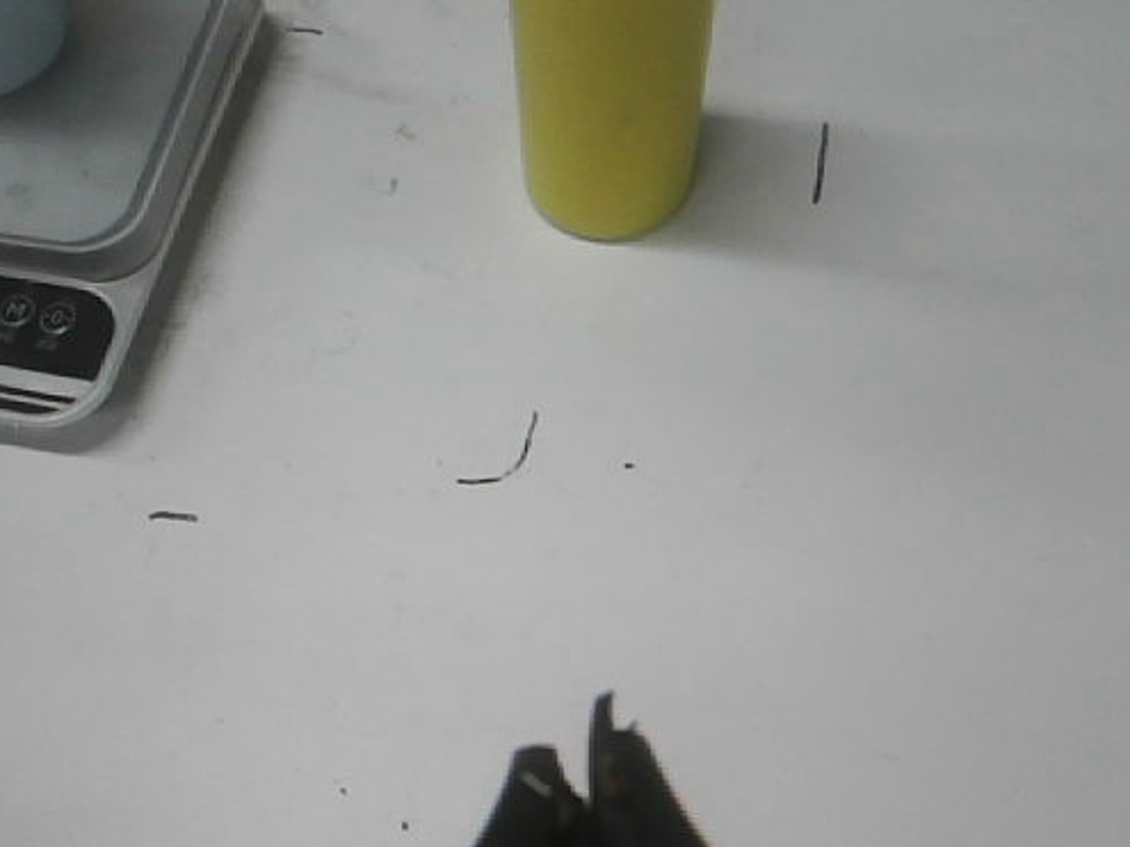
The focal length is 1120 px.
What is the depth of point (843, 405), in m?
0.38
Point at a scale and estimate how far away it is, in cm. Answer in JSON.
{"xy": [10, 227], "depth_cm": 36.9}
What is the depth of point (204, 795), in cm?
32.8
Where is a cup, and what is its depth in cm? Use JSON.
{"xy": [608, 69], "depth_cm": 32.5}
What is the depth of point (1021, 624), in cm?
34.4
